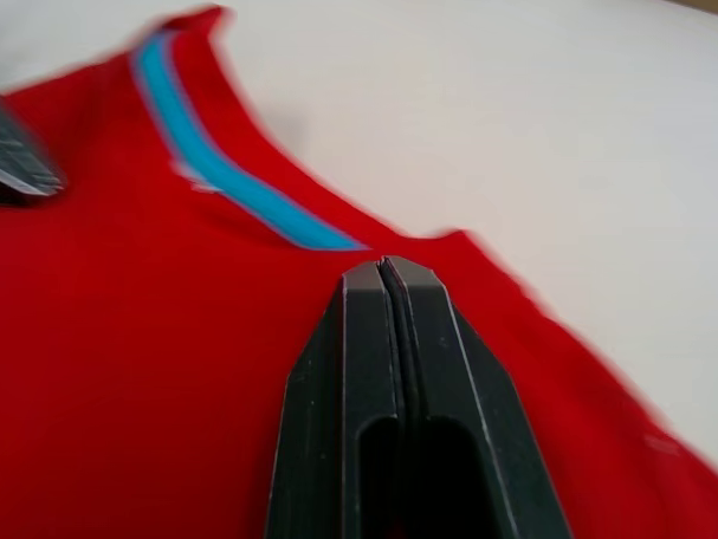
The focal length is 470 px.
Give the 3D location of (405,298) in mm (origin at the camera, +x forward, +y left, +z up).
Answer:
(72, -7, -4)

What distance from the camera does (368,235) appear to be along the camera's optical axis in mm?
127

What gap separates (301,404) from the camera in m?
0.061

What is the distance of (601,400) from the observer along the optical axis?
89 mm

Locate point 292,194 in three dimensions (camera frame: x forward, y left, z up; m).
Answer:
(0.138, 0.020, 0.022)

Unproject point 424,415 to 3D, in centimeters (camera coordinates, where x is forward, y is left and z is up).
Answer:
(5.5, -0.8, -1.7)

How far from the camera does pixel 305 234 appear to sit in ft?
0.410

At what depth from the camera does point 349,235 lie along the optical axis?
0.415 ft

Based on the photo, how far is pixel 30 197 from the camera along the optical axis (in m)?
0.128

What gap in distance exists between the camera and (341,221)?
0.132 meters

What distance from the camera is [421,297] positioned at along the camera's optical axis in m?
0.071

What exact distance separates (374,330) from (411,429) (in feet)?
0.048

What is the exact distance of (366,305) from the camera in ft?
0.229
